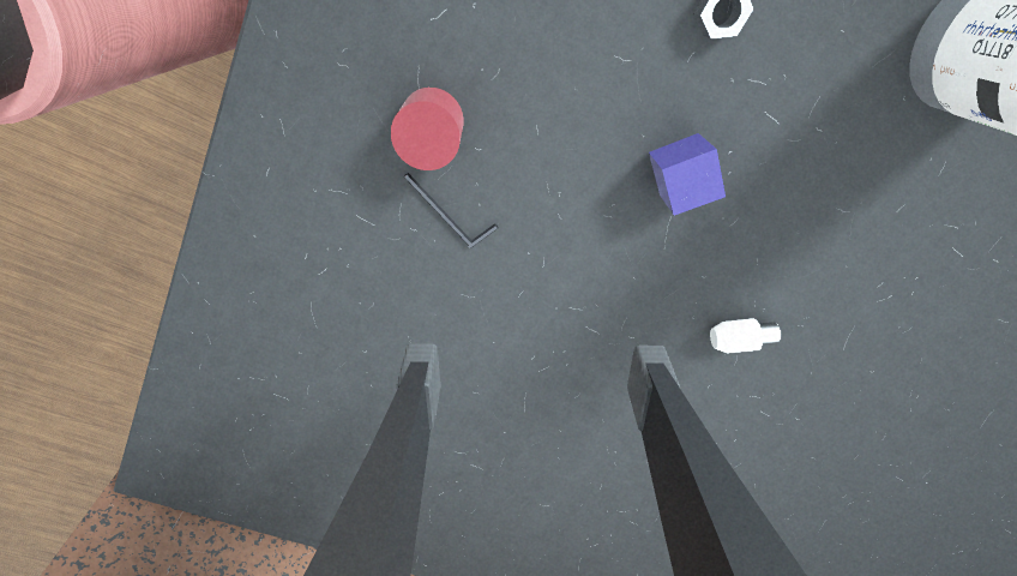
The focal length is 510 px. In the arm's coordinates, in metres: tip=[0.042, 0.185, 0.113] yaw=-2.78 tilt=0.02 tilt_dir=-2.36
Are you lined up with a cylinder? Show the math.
Cylinder: pixel (427, 129)
Going straight down, the gripper lands at: (520, 216)
Error right in the image: about -0.042 m
Error up in the image: about 0.055 m
Image right, in the arm's axes = (cos(yaw), sin(yaw)) = (cos(-2.78), sin(-2.78)) = (-0.935, -0.354)
Image up, in the arm's axes = (-sin(yaw), cos(yaw)) = (0.354, -0.935)
Move = error right * image right + error up * image up = -0.042 * (-0.935, -0.354) + 0.055 * (0.354, -0.935) = (0.059, -0.037) m
Goal = tip + move = (0.042, 0.185) + (0.059, -0.037) = (0.101, 0.148) m
Length of the move = sqrt(0.059^2 + (-0.037)^2) = 0.070 m
Lined up (within 0.02 m)? 0.070 >= 0.02, so no
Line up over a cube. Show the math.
Cube: pixel (687, 173)
Going straight down, the gripper lands at: (520, 216)
Error right in the image: about 0.077 m
Error up in the image: about 0.034 m
Image right, in the arm's axes = (cos(yaw), sin(yaw)) = (cos(-2.78), sin(-2.78)) = (-0.935, -0.354)
Image up, in the arm's axes = (-sin(yaw), cos(yaw)) = (0.354, -0.935)
Move = error right * image right + error up * image up = 0.077 * (-0.935, -0.354) + 0.034 * (0.354, -0.935) = (-0.060, -0.059) m
Goal = tip + move = (0.042, 0.185) + (-0.060, -0.059) = (-0.018, 0.126) m
Length of the move = sqrt((-0.060)^2 + (-0.059)^2) = 0.084 m
Already lined up (within 0.02 m)? 0.084 >= 0.02, so no
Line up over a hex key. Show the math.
Hex key: pixel (447, 217)
Going straight down, the gripper lands at: (520, 216)
Error right in the image: about -0.039 m
Error up in the image: about 0.001 m
Image right, in the arm's axes = (cos(yaw), sin(yaw)) = (cos(-2.78), sin(-2.78)) = (-0.935, -0.354)
Image up, in the arm's axes = (-sin(yaw), cos(yaw)) = (0.354, -0.935)
Move = error right * image right + error up * image up = -0.039 * (-0.935, -0.354) + 0.001 * (0.354, -0.935) = (0.037, 0.013) m
Goal = tip + move = (0.042, 0.185) + (0.037, 0.013) = (0.079, 0.198) m
Length of the move = sqrt(0.037^2 + 0.013^2) = 0.039 m
Already lined up (within 0.02 m)? 0.039 >= 0.02, so no
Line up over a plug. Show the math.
Plug: pixel (744, 335)
Going straight down, the gripper lands at: (520, 216)
Error right in the image: about 0.134 m
Error up in the image: about -0.070 m
Image right, in the arm's axes = (cos(yaw), sin(yaw)) = (cos(-2.78), sin(-2.78)) = (-0.935, -0.354)
Image up, in the arm's axes = (-sin(yaw), cos(yaw)) = (0.354, -0.935)
Move = error right * image right + error up * image up = 0.134 * (-0.935, -0.354) + (-0.070) * (0.354, -0.935) = (-0.150, 0.018) m
Goal = tip + move = (0.042, 0.185) + (-0.150, 0.018) = (-0.108, 0.203) m
Length of the move = sqrt((-0.150)^2 + 0.018^2) = 0.151 m
Already lined up (within 0.02 m)? 0.151 >= 0.02, so no
